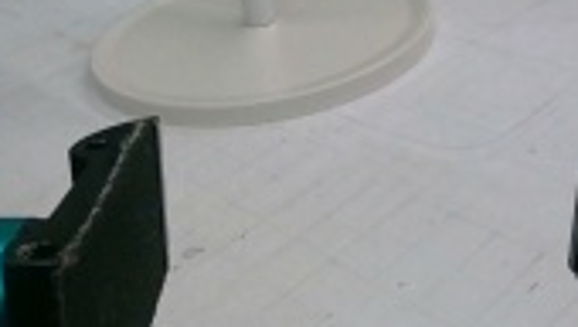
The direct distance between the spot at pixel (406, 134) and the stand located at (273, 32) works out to 13 cm.
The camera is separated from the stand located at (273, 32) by 43 cm.
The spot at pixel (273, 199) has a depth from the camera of 31 cm.
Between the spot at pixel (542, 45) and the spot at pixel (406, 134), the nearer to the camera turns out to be the spot at pixel (406, 134).
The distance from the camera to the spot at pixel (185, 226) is 31 cm.
